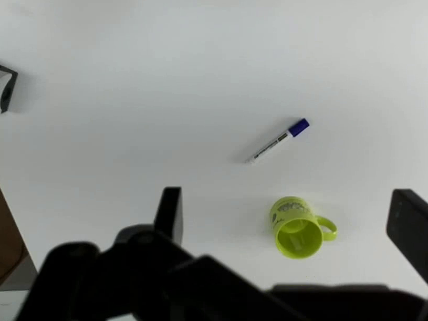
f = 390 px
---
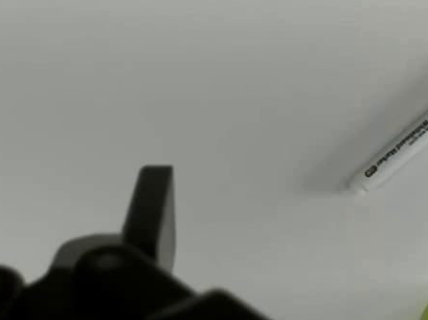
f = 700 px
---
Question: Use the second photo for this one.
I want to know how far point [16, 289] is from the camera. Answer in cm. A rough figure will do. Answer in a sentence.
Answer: Its depth is about 11 centimetres.

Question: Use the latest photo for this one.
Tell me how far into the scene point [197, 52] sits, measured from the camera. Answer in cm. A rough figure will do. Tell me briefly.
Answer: Estimated at 45 centimetres.

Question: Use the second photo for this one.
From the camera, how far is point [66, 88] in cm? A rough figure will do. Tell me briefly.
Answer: 47 centimetres, roughly.

